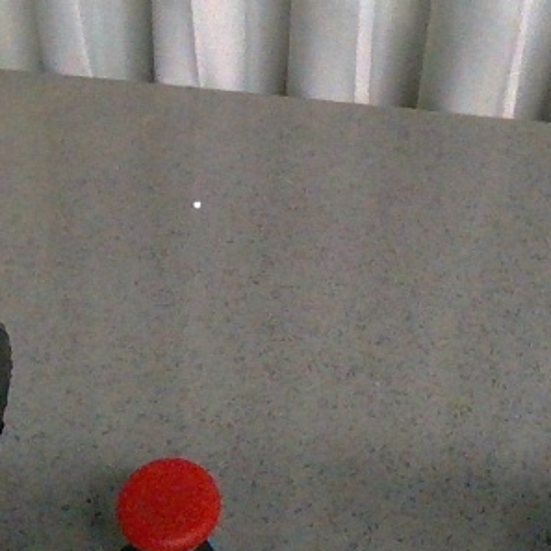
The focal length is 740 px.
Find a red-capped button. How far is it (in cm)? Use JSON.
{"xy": [169, 503], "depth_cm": 26.8}
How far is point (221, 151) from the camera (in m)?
0.65
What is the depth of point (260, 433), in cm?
38.4
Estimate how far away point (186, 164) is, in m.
0.63
